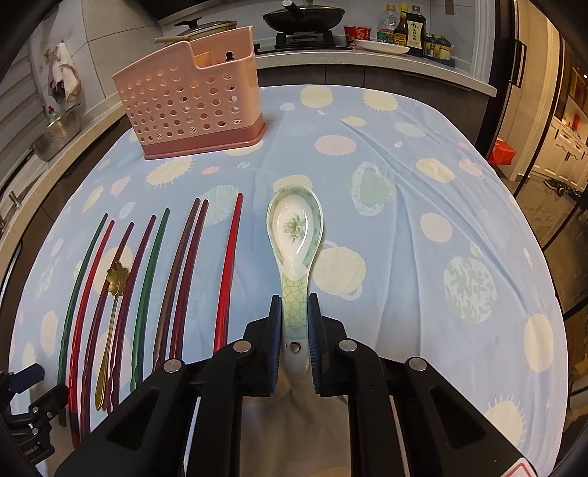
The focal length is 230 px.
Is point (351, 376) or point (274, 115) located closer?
point (351, 376)

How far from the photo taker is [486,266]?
0.129 meters

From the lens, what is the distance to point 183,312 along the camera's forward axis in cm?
12.9

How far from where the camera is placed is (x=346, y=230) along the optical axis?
15.9 centimetres

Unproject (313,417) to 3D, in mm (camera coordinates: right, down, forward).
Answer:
(9, 86, 91)

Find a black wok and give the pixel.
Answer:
(303, 16)

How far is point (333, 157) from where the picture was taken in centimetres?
21.4

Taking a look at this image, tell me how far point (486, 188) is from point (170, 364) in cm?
30.2

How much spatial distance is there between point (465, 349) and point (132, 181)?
1.226ft

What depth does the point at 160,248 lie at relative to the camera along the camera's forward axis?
0.162 m

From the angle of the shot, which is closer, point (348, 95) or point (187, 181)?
point (187, 181)

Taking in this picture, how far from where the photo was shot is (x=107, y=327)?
0.122 m

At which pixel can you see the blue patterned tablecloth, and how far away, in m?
(422,227), 0.156 m

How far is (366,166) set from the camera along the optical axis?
0.667 ft

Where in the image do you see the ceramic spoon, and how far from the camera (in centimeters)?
(295, 235), 15.2 centimeters

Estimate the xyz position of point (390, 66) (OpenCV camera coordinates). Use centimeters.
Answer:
(28.0, -53.5, 47.3)

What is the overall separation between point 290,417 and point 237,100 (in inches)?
10.72

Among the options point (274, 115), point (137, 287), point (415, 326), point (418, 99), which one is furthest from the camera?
point (418, 99)

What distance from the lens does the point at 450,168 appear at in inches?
7.93

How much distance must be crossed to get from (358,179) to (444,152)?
148mm

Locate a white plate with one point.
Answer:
[382, 47]

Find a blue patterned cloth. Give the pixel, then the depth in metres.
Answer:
(422,153), 0.218 metres
